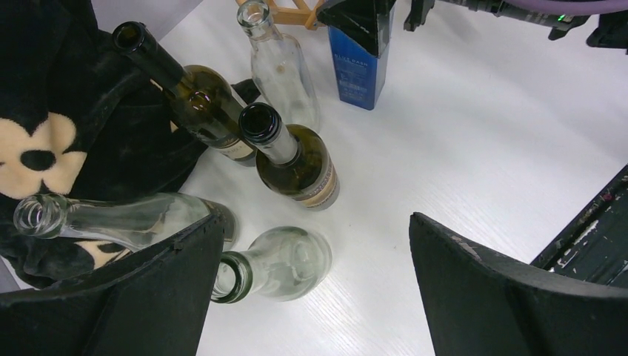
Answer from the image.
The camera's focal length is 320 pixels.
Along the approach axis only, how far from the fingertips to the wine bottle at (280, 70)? around 22 cm
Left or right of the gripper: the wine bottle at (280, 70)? left
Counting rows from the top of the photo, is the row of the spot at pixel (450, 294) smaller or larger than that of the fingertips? larger
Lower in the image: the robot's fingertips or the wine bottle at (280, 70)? the robot's fingertips
